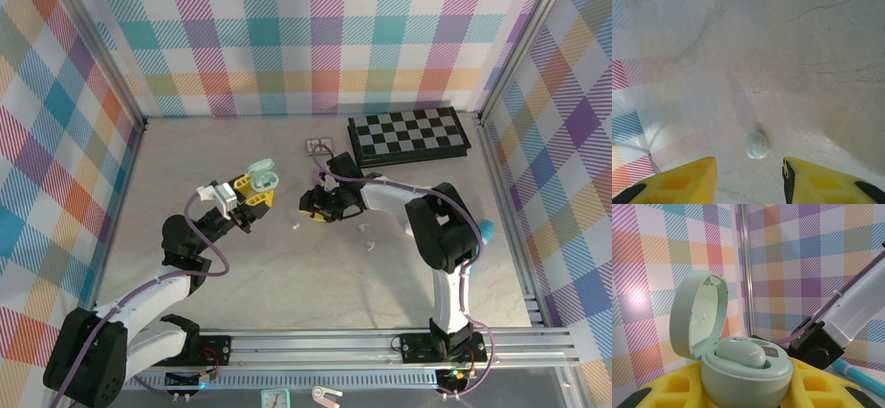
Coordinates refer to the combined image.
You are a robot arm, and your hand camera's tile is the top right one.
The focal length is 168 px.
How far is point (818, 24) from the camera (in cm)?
8.4
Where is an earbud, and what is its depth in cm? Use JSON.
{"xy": [757, 145], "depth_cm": 13.0}
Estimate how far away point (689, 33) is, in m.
0.171
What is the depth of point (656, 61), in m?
0.262
